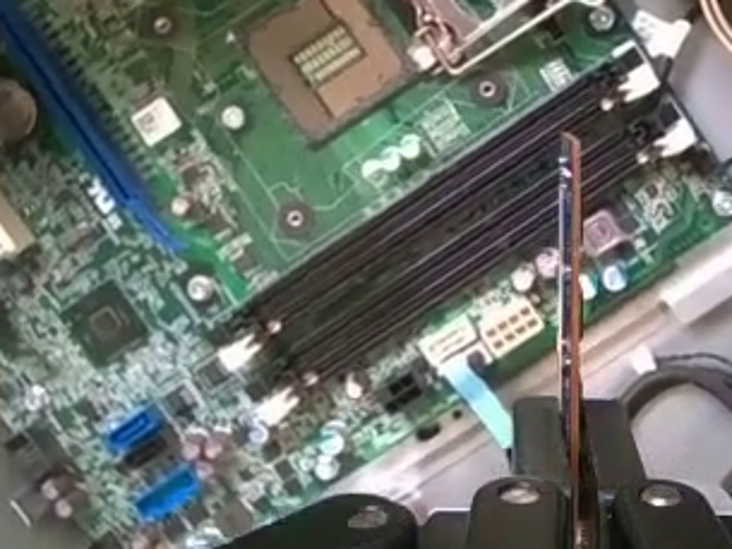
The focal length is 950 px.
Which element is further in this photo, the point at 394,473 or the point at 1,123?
the point at 394,473

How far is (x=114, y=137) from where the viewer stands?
31.6 centimetres

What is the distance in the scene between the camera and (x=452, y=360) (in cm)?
30.3

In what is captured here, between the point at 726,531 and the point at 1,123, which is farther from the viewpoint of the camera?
the point at 1,123

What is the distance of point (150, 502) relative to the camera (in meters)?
0.333

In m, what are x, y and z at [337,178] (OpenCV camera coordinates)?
(-0.009, -0.031, 0.308)

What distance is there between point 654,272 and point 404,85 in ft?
0.332

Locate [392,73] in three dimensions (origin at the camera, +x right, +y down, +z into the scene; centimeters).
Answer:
(0.8, -6.4, 29.7)

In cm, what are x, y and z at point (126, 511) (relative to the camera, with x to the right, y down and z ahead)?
(-7.8, 7.8, 33.8)

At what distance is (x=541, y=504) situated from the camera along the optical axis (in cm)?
12.1

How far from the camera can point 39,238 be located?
12.79 inches

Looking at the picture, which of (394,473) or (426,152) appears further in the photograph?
(394,473)

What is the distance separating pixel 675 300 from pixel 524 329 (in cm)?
5.3

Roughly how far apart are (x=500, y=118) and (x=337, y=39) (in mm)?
58

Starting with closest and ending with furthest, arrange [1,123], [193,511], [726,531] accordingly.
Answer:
1. [726,531]
2. [1,123]
3. [193,511]

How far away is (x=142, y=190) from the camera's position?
0.314 meters

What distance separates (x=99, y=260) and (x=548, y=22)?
0.164 m

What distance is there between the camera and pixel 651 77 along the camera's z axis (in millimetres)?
272

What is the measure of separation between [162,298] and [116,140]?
53mm

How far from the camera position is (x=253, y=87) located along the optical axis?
306 millimetres

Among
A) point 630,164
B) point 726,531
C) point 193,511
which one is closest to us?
point 726,531

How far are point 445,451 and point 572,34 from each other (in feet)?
0.488

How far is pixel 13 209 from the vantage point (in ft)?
1.062
